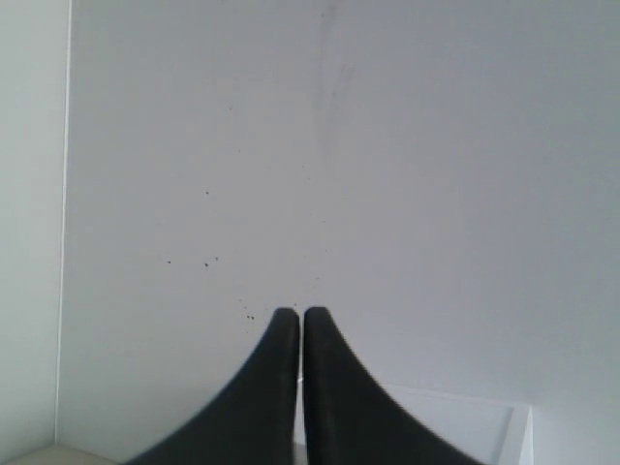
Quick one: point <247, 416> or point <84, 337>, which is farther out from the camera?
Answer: point <84, 337>
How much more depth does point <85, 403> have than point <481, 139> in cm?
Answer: 33.2 cm
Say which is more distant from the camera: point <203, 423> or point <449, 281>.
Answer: point <449, 281>
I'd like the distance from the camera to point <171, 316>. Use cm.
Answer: 88.9 cm
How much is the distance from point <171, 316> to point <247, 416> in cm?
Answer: 87.0 cm
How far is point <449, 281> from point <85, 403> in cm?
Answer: 78.4 cm
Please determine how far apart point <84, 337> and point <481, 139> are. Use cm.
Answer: 85.1 cm
